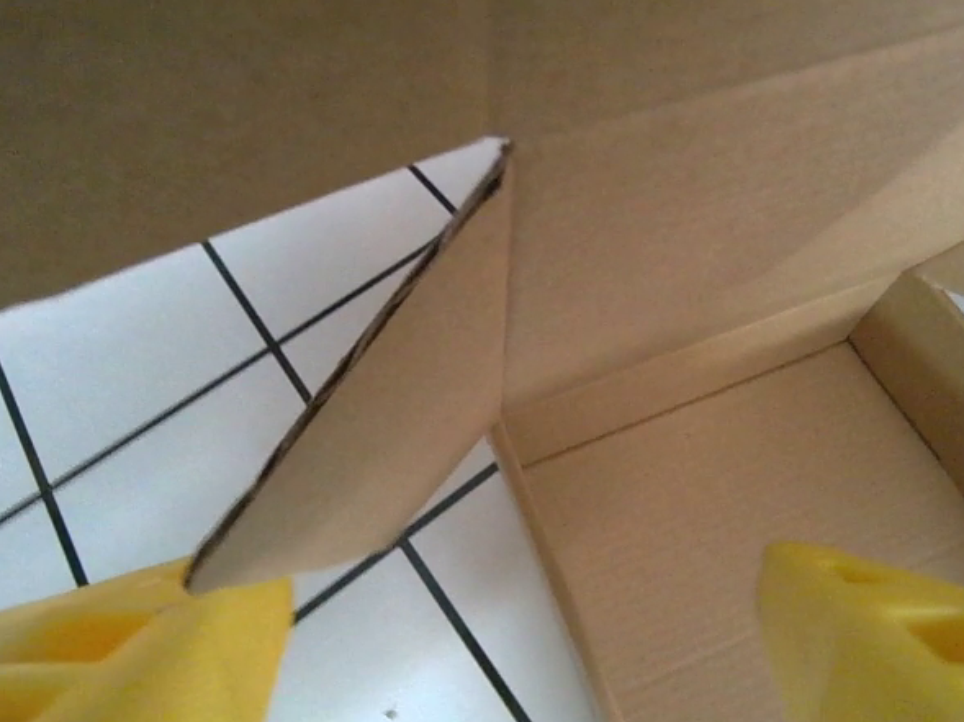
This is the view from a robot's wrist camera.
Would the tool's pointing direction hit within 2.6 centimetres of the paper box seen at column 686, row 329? no
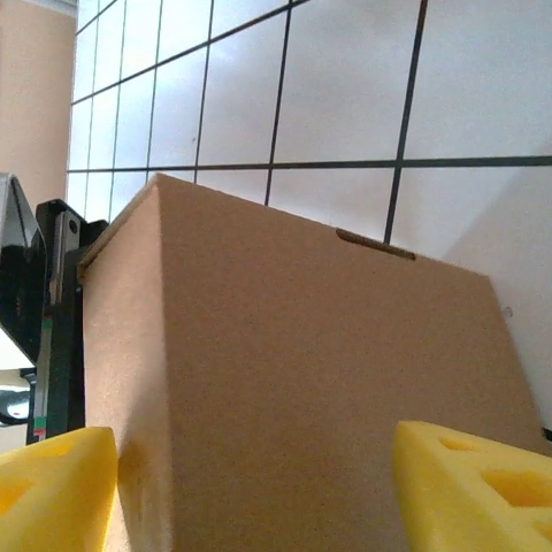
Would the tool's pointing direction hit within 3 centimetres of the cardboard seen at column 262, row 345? yes
